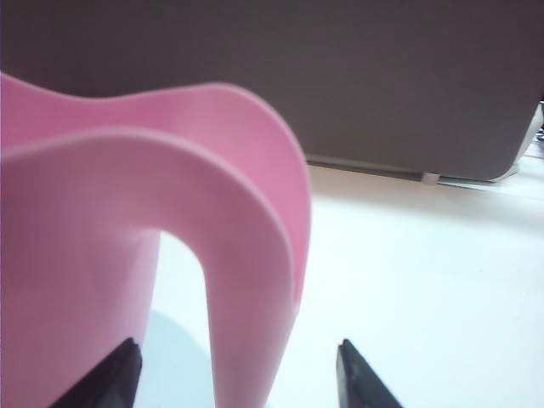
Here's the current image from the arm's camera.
Under 25 cm from the camera, the spot at (x=474, y=42)? Write 1 for yes and 0 for no.
=> 0
Estimate the camera's range to the spot at (x=346, y=220). [centimetres]
=> roughly 48.1 cm
how far away is the spot at (x=327, y=220) from the spot at (x=346, y=220)
[centimetres]
=> roughly 2.4 cm
From where this photo was taken, how far away is the spot at (x=405, y=245) in centimetres?
=> roughly 44.6 cm
The spot at (x=327, y=220) vs the spot at (x=486, y=139), which is nearer the lens?
=> the spot at (x=327, y=220)
If I'm looking through this camera, how far away is the spot at (x=329, y=299) in centimetres?
=> roughly 35.4 cm
